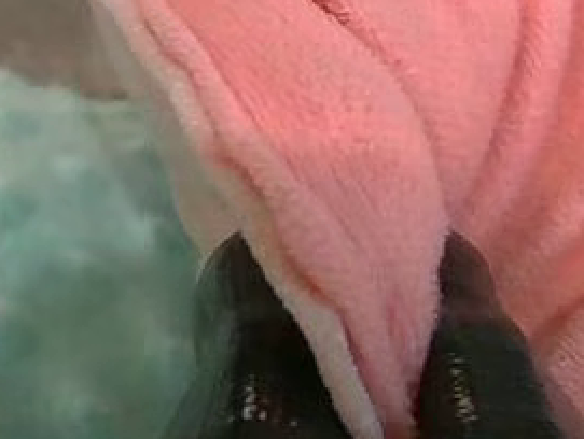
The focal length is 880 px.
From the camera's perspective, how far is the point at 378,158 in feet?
0.243

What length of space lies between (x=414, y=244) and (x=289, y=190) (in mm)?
12

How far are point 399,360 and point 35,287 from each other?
106 mm

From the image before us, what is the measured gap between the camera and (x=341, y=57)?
0.079 m

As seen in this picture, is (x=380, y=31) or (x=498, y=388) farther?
(x=380, y=31)

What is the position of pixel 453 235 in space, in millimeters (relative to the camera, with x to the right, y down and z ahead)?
(15, 1, 80)

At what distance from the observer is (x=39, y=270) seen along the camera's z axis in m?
0.164

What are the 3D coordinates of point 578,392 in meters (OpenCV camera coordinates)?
(0.029, 0.018, 0.090)

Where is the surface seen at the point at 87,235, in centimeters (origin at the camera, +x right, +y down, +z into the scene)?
(-4.1, 0.3, 17.5)

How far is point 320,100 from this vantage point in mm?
74

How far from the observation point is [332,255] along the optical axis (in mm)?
68

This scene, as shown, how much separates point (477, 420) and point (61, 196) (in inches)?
5.34

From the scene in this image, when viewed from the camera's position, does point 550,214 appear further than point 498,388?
Yes

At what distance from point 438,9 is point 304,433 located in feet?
0.167

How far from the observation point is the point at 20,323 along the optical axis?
0.152 m

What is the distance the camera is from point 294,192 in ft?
0.225

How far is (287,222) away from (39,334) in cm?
9.5

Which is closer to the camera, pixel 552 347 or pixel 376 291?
pixel 376 291

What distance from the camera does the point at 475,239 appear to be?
0.098m

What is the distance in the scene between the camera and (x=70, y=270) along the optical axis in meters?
0.166
